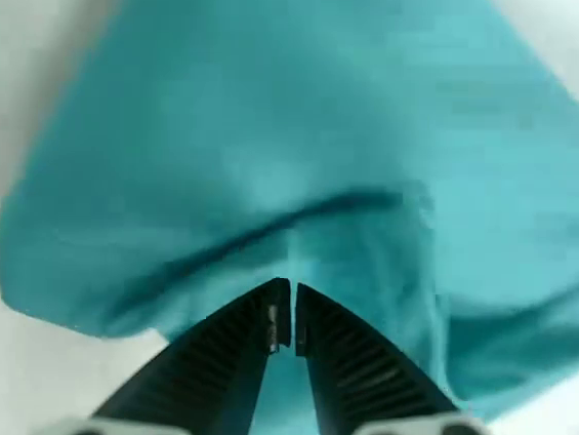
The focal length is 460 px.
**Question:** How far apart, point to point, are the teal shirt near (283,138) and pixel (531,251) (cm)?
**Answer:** about 9.0 cm

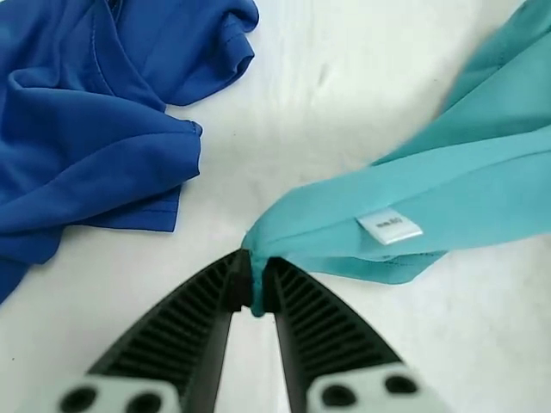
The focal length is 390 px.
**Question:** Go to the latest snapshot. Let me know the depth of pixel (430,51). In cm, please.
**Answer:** about 20.1 cm

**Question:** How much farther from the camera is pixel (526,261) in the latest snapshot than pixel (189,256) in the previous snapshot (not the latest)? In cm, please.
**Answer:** 3.6 cm

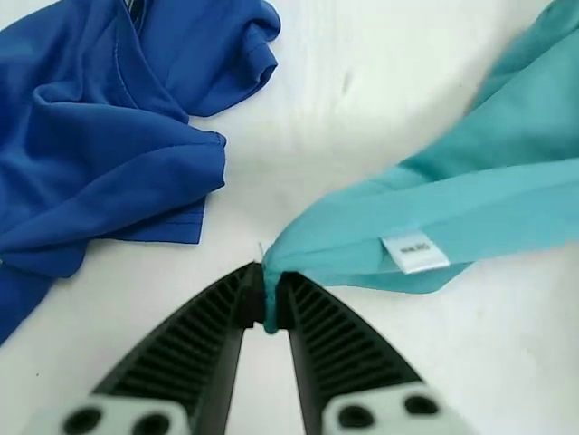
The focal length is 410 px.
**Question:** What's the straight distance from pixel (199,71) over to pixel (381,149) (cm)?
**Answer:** about 10.3 cm

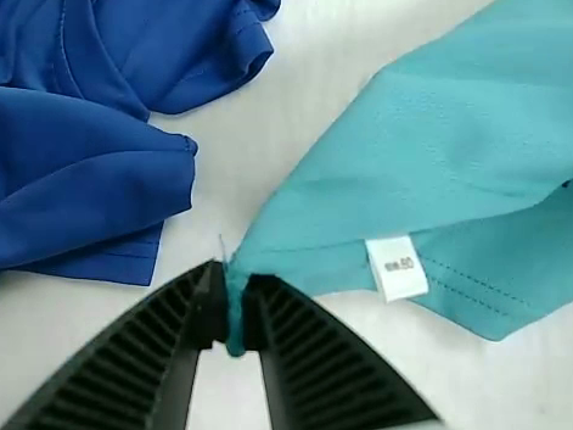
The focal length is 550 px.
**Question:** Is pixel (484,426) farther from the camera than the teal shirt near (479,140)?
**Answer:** yes

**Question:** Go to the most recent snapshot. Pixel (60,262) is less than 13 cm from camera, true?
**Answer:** no

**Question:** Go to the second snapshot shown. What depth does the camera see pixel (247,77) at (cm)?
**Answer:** about 21.8 cm

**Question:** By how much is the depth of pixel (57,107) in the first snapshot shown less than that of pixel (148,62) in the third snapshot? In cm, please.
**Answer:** 6.0 cm

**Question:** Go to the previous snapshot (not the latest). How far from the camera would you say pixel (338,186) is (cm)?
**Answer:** about 21.8 cm

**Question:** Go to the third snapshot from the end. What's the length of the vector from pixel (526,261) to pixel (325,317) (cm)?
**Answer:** about 14.5 cm

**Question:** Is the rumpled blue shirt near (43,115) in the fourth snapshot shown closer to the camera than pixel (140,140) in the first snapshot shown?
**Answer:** no

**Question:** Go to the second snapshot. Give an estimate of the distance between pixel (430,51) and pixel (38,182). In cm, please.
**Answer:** about 21.4 cm

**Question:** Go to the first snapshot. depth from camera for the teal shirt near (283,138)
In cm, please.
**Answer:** about 14.0 cm

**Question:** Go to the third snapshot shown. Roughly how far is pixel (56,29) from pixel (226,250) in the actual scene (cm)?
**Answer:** about 15.5 cm

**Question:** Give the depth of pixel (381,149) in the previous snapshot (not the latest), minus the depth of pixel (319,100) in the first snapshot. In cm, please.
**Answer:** 8.0 cm

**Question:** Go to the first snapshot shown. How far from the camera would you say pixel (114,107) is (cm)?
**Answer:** about 14.1 cm

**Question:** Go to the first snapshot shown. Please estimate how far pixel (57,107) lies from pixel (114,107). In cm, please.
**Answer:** about 2.0 cm

